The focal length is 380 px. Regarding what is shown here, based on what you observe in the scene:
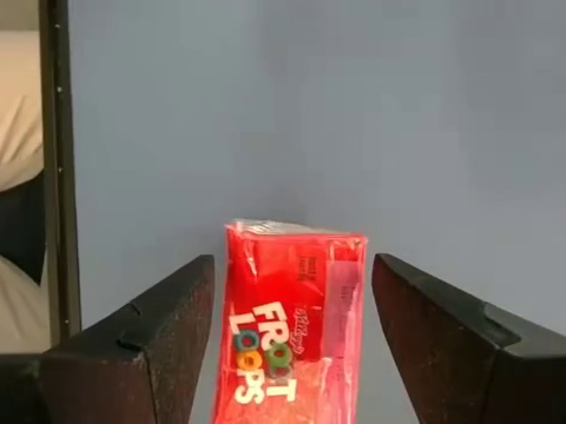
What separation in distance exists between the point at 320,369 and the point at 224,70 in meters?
0.195

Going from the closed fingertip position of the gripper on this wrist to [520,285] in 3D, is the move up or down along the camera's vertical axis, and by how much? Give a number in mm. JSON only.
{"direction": "down", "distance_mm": 26}

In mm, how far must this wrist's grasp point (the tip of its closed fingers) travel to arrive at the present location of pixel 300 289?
5

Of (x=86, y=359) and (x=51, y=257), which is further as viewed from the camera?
(x=51, y=257)

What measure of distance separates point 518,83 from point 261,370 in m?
0.238

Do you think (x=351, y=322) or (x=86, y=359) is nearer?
(x=86, y=359)

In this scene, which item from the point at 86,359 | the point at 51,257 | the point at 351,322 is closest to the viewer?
the point at 86,359

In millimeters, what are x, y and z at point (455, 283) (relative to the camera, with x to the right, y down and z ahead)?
(104, 43, 235)

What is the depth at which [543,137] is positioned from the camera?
0.240 meters

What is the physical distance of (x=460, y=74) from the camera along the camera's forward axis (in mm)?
242

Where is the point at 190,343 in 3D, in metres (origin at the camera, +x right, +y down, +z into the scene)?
(-0.020, 0.028, 0.082)

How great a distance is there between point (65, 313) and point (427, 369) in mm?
229

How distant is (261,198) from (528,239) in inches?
6.47

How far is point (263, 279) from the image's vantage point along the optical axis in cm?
11.1

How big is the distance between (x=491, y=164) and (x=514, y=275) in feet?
0.225

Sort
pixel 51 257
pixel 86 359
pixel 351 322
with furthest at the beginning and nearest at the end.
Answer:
pixel 51 257 → pixel 351 322 → pixel 86 359

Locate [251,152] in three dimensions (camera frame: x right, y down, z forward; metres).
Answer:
(-0.020, -0.037, 0.239)

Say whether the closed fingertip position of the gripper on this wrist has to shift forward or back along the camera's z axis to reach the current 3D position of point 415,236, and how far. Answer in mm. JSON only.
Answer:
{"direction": "forward", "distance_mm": 127}

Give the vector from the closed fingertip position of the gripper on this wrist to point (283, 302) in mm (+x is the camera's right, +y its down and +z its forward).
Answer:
(-5, 8, 2)

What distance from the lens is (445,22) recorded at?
244 millimetres

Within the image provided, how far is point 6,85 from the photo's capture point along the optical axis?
408 mm

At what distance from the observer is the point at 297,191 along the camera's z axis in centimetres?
23.8

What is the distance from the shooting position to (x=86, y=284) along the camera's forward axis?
0.235 meters

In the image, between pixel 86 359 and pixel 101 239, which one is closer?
pixel 86 359

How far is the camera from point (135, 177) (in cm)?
23.8

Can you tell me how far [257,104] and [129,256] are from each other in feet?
0.411

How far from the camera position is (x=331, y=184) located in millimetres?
238
